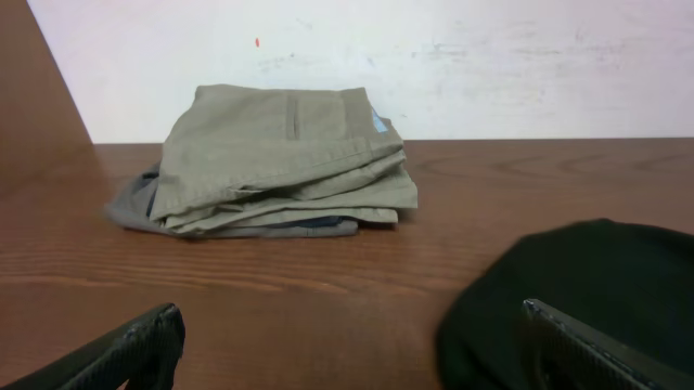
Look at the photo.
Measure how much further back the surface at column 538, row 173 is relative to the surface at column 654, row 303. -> 231 millimeters
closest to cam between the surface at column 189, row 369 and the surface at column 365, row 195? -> the surface at column 189, row 369
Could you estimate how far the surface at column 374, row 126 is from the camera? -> 453 millimeters
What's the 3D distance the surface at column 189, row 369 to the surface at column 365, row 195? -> 227 millimeters
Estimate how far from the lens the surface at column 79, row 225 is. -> 438 millimeters
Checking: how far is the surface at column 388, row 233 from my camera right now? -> 396 millimeters
